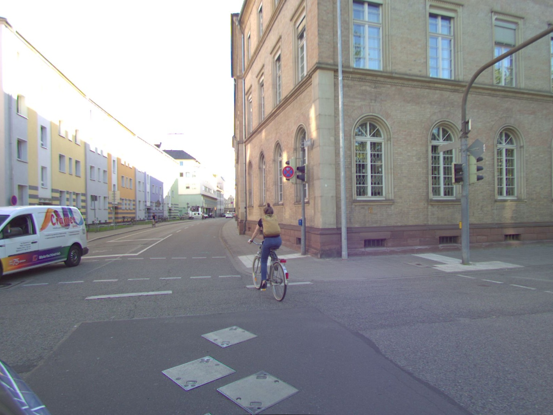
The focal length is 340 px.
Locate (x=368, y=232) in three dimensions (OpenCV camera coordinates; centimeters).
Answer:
(302, 81, 1120)

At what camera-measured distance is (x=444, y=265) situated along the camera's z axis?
9544 mm

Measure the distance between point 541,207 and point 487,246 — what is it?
3247 mm

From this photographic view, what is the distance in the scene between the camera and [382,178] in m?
12.0

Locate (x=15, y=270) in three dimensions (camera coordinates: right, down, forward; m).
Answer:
(-6.00, 1.40, 8.08)

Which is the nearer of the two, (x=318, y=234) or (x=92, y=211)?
(x=318, y=234)

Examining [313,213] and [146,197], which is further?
[146,197]

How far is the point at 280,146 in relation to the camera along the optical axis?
15.8 m

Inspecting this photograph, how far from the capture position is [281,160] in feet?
53.2

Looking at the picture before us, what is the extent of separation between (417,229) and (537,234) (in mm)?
5557

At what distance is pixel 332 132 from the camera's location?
10893mm

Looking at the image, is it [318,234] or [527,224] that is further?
[527,224]

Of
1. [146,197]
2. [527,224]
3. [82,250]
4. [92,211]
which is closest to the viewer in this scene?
[82,250]

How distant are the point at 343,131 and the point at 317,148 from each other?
1049 mm

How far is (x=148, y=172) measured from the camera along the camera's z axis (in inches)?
2185

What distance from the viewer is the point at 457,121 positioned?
12369 mm

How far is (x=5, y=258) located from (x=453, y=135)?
13908 mm

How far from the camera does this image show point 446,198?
40.0 feet

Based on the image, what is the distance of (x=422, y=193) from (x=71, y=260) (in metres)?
11.6

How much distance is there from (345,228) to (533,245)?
327 inches

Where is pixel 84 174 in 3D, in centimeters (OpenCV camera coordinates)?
(-1766, -295, 3220)

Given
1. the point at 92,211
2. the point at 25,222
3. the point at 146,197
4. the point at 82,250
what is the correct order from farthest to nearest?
the point at 146,197
the point at 92,211
the point at 82,250
the point at 25,222

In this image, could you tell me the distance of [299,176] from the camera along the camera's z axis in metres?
11.2
